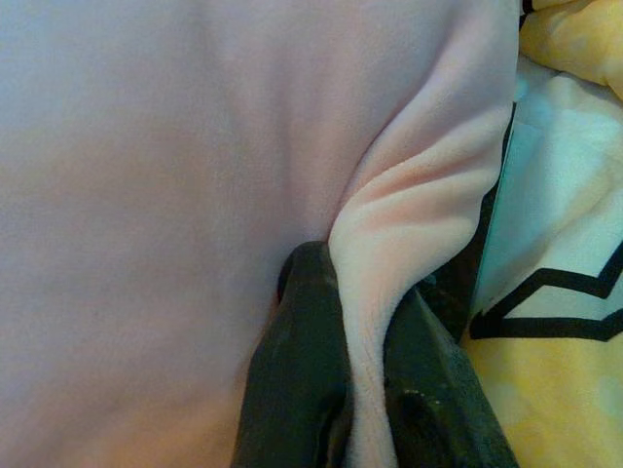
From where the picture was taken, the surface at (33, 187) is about 65 mm away.
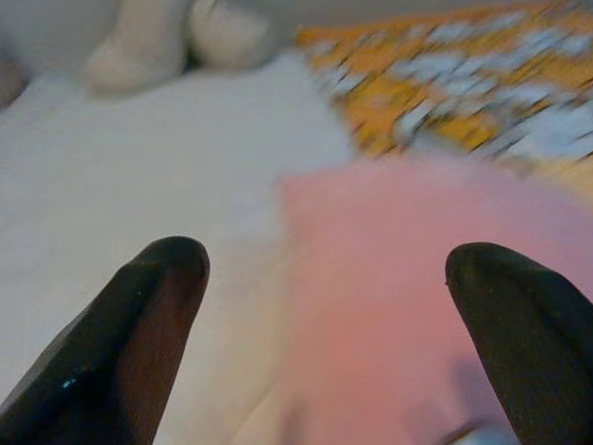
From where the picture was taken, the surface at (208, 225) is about 509 mm away.
